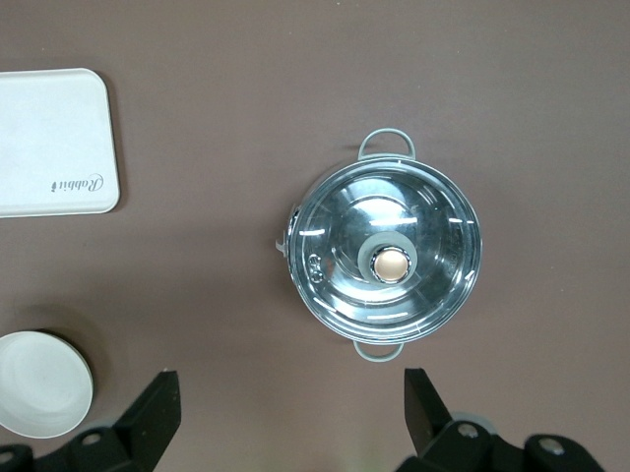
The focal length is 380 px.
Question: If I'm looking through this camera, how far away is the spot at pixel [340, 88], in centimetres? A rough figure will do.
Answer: Looks like 57 centimetres.

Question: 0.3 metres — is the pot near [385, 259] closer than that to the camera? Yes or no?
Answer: No

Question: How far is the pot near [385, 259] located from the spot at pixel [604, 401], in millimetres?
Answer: Somewhere around 526 millimetres.

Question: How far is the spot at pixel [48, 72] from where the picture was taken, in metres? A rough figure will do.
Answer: Roughly 0.58 metres from the viewpoint.

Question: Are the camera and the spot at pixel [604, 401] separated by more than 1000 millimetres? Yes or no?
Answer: No

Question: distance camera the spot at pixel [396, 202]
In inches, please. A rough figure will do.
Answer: It's 22 inches away.

